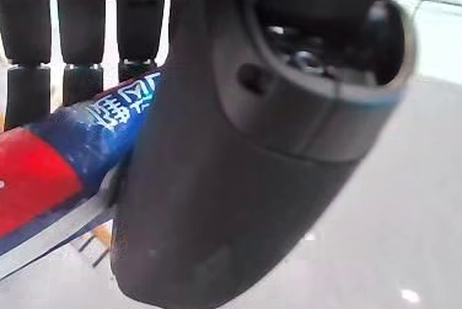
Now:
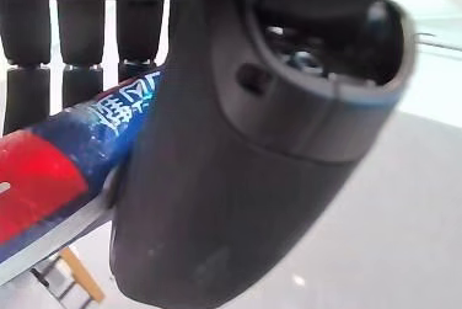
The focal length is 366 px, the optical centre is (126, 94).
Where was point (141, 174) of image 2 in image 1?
on the gripper
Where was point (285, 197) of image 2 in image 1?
on the gripper
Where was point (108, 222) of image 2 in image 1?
on the gripper
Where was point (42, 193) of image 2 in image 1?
on the gripper
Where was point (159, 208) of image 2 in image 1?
on the gripper
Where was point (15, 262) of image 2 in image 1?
on the gripper
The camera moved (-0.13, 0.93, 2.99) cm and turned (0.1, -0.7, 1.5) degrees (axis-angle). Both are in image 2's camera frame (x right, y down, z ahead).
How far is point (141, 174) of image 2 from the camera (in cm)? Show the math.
Same point in image 1: it moves with the camera, so can't triangulate
Estimated depth ≈ 9.6 cm
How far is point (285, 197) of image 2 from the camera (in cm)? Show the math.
Same point in image 1: it moves with the camera, so can't triangulate
Estimated depth ≈ 8.2 cm
